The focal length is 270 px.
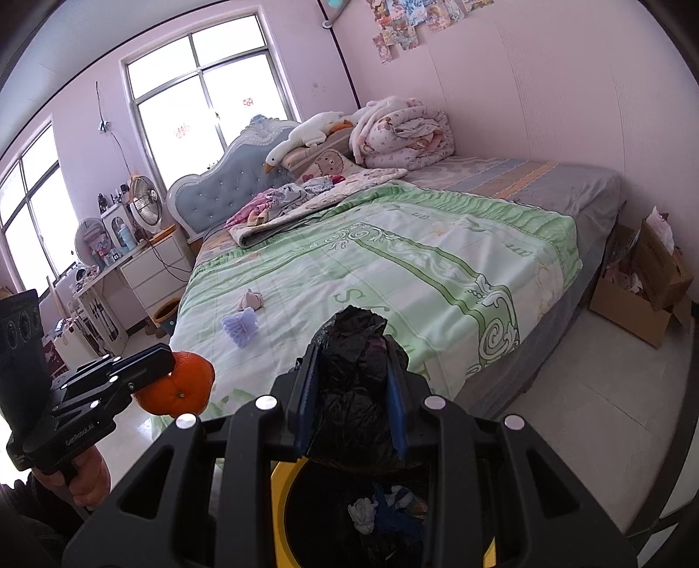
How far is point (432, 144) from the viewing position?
1.540 meters

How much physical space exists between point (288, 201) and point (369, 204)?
0.468 meters

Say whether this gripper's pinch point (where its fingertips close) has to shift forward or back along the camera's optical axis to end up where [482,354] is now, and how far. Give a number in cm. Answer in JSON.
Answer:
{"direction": "forward", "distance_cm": 26.1}

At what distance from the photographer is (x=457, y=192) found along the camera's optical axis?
947 millimetres

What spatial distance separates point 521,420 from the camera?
65 millimetres

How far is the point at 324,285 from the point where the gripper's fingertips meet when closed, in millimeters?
462

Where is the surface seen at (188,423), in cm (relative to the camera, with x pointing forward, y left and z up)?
(6.3, 5.0, -4.3)

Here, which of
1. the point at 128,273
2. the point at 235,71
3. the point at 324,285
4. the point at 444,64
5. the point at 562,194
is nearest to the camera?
the point at 324,285

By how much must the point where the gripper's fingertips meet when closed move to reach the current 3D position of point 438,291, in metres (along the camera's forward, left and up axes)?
(0.327, -0.153, 0.023)

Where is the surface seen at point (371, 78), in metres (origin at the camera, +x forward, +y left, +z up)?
(1.969, -0.185, 1.919)

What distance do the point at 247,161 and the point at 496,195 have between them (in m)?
2.018

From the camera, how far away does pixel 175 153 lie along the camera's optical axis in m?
1.934

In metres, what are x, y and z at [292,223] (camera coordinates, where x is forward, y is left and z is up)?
(1.127, 0.253, 0.262)

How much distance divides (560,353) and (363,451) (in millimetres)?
1066

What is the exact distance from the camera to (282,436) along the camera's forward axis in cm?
6.7

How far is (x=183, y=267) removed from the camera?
1856 millimetres

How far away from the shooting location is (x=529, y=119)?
1030 mm

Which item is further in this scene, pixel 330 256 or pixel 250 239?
pixel 250 239

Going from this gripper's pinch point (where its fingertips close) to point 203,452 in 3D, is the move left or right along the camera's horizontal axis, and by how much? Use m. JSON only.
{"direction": "left", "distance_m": 0.046}

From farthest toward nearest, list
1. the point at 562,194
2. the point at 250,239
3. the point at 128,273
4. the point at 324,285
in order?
1. the point at 128,273
2. the point at 250,239
3. the point at 562,194
4. the point at 324,285

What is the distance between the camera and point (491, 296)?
1.308ft

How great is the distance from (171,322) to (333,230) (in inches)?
56.18

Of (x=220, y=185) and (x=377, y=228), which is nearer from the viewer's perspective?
(x=377, y=228)

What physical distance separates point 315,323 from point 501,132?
1603 millimetres

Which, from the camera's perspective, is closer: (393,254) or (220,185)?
(393,254)

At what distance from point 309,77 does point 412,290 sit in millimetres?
2650

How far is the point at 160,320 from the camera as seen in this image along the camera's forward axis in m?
1.496
